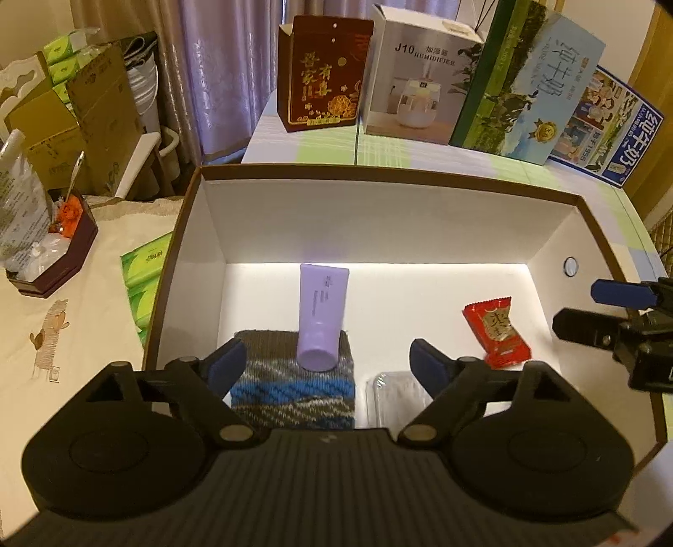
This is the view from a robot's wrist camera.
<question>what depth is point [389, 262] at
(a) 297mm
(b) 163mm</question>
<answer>a</answer>
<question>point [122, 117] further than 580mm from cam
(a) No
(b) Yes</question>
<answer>b</answer>
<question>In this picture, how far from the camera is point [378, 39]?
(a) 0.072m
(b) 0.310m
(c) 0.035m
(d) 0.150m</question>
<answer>b</answer>
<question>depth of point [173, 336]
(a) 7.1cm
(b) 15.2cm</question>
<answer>b</answer>
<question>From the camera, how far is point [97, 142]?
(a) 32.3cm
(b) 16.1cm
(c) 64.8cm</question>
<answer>c</answer>
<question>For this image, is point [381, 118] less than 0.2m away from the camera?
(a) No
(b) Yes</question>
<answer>a</answer>
